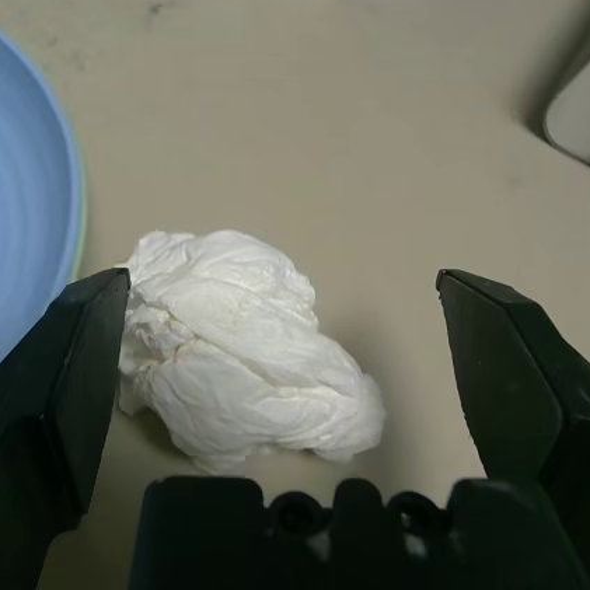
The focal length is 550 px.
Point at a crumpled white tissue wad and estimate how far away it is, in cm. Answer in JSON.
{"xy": [245, 346], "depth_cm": 11.7}
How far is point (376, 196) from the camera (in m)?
0.193
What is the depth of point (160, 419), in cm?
13.8
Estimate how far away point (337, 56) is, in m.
0.236
